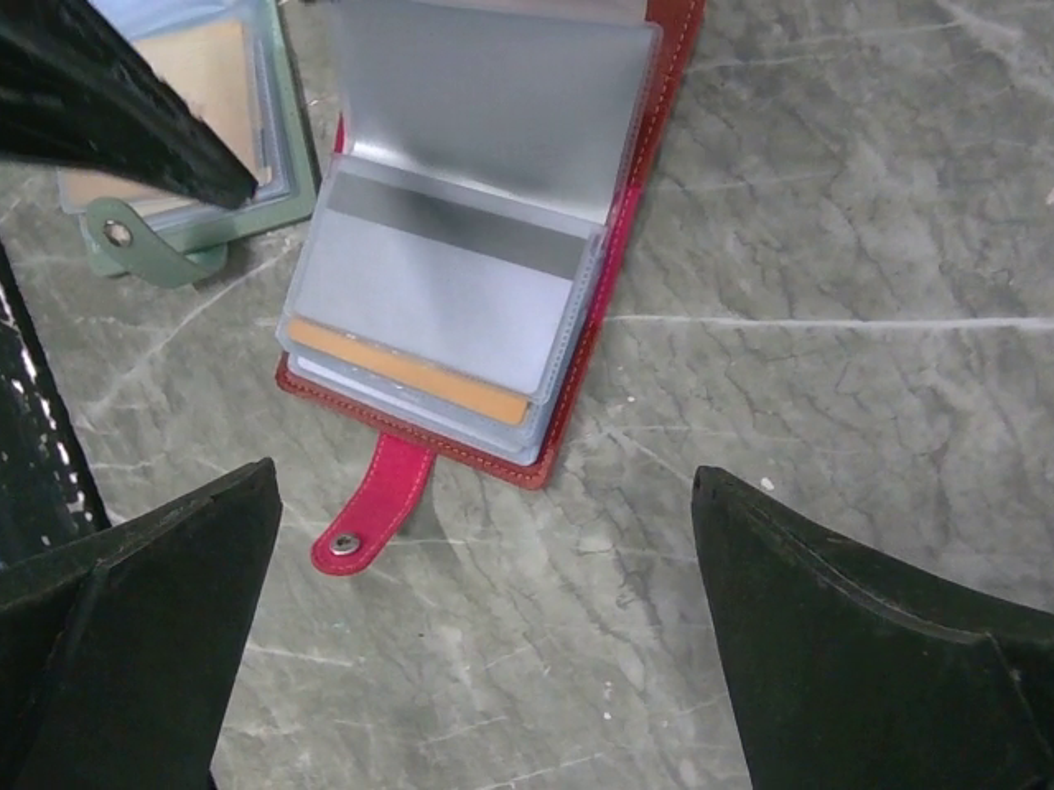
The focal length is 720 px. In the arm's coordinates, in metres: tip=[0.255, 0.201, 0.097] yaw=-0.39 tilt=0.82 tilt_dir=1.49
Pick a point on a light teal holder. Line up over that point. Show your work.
Light teal holder: pixel (173, 255)
Where the gripper would land: (573, 425)
Gap right in the picture: about -0.133 m
Gap up in the picture: about 0.056 m
Picture right, in the arm's axes = (cos(yaw), sin(yaw)) = (cos(-0.39), sin(-0.39)) = (0.925, -0.380)
Picture up, in the arm's axes = (-sin(yaw), cos(yaw)) = (0.380, 0.925)
Move = gap right * picture right + gap up * picture up = -0.133 * (0.925, -0.380) + 0.056 * (0.380, 0.925) = (-0.102, 0.102) m
New position = tip + move = (0.255, 0.201) + (-0.102, 0.102) = (0.153, 0.303) m
Length of the move = sqrt((-0.102)^2 + 0.102^2) = 0.144 m
Lined up before the move (within 0.02 m)? 0.144 >= 0.02, so no
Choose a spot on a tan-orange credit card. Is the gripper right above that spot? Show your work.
Tan-orange credit card: pixel (493, 402)
Where the gripper would land: (573, 425)
Gap right in the picture: about -0.020 m
Gap up in the picture: about 0.009 m
Picture right, in the arm's axes = (cos(yaw), sin(yaw)) = (cos(-0.39), sin(-0.39)) = (0.925, -0.380)
Picture up, in the arm's axes = (-sin(yaw), cos(yaw)) = (0.380, 0.925)
Move = gap right * picture right + gap up * picture up = -0.020 * (0.925, -0.380) + 0.009 * (0.380, 0.925) = (-0.015, 0.016) m
New position = tip + move = (0.255, 0.201) + (-0.015, 0.016) = (0.240, 0.217) m
Length of the move = sqrt((-0.015)^2 + 0.016^2) = 0.022 m
Lined up (within 0.02 m)? 0.022 >= 0.02, so no
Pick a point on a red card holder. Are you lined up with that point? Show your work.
Red card holder: pixel (348, 547)
Where the gripper would land: (573, 425)
Gap right in the picture: about -0.066 m
Gap up in the picture: about -0.038 m
Picture right, in the arm's axes = (cos(yaw), sin(yaw)) = (cos(-0.39), sin(-0.39)) = (0.925, -0.380)
Picture up, in the arm's axes = (-sin(yaw), cos(yaw)) = (0.380, 0.925)
Move = gap right * picture right + gap up * picture up = -0.066 * (0.925, -0.380) + (-0.038) * (0.380, 0.925) = (-0.075, -0.010) m
New position = tip + move = (0.255, 0.201) + (-0.075, -0.010) = (0.180, 0.191) m
Length of the move = sqrt((-0.075)^2 + (-0.010)^2) = 0.076 m
Lined up (within 0.02 m)? 0.076 >= 0.02, so no
